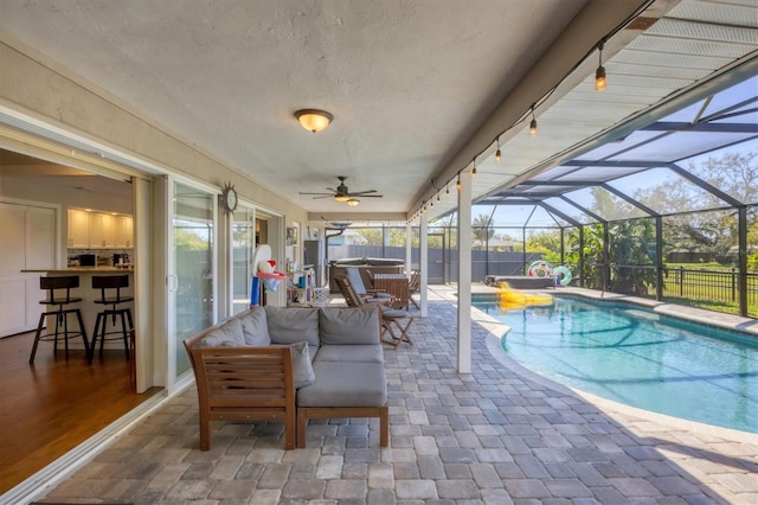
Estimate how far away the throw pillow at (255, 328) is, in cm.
305.2
